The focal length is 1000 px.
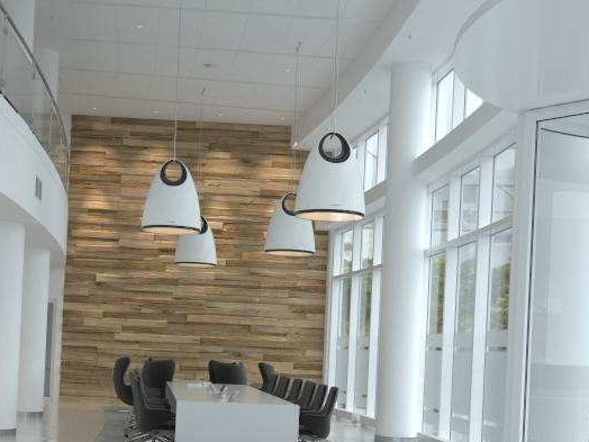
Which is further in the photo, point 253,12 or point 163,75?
point 163,75

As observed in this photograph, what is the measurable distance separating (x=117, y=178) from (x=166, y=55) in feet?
17.9

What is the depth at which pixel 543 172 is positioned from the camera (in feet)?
23.1

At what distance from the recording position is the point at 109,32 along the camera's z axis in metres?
17.3

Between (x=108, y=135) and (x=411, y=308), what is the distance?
1015 centimetres

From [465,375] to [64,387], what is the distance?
37.0 ft

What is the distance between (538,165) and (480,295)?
7.07 meters

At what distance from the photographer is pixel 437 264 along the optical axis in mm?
16678

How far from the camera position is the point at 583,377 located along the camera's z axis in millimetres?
6607

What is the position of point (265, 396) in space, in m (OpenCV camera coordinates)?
(-0.40, 2.50, 14.10)

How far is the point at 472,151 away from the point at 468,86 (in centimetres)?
782

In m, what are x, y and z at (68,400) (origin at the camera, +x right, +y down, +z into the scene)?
(-5.25, 4.15, 22.56)

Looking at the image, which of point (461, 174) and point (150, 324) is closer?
point (461, 174)

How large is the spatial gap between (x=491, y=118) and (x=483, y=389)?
3.78m

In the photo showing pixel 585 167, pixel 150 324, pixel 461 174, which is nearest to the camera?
pixel 585 167

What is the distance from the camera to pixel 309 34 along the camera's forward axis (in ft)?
56.5

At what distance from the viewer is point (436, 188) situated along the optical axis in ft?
55.6

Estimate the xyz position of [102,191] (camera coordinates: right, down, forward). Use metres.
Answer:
(-4.47, -0.68, 23.28)

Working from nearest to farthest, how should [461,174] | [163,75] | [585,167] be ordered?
[585,167], [461,174], [163,75]

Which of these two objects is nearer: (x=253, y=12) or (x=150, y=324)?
(x=253, y=12)

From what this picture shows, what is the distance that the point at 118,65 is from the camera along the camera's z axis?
19.3 m

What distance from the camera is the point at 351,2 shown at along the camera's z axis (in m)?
15.7

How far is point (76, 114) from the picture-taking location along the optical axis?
76.6 feet
